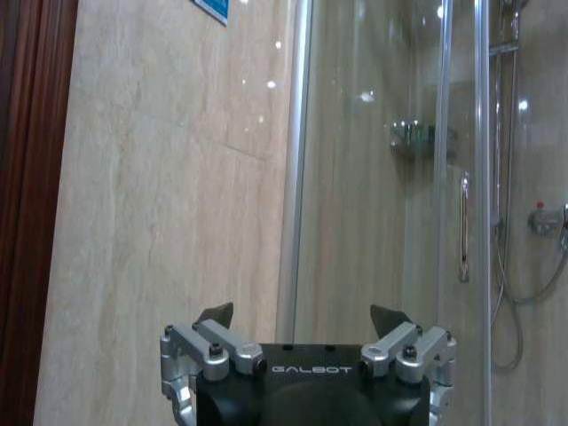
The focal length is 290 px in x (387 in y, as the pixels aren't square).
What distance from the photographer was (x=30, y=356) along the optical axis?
0.41 meters

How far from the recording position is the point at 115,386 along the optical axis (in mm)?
496

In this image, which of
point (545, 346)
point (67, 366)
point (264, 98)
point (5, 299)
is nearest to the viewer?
point (5, 299)

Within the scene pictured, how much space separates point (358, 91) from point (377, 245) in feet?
0.96

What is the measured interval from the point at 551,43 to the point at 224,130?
1.26 meters

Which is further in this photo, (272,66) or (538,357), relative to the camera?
(538,357)

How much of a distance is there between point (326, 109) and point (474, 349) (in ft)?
1.72

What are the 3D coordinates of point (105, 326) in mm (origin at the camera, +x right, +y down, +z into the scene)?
(-312, 140, 485)

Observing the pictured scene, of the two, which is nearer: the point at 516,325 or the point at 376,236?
the point at 376,236

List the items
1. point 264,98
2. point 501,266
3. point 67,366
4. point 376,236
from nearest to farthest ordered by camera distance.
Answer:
point 67,366 < point 376,236 < point 264,98 < point 501,266

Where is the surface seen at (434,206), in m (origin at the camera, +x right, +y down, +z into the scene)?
(0.285, -0.014, 0.570)

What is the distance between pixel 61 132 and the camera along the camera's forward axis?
43.1 cm

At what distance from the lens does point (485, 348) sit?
1.701ft

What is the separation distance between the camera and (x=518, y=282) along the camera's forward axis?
106.9 cm

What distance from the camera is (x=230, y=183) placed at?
26.12 inches

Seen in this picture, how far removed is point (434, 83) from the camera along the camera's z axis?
599mm

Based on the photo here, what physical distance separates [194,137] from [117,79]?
15.4 centimetres

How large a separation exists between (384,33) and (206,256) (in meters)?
0.57

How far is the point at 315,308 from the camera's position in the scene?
717 mm

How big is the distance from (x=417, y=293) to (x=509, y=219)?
2.634 ft

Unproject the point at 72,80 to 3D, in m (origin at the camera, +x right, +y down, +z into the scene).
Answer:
(-0.347, -0.161, 0.457)

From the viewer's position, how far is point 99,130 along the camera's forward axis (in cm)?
48.3
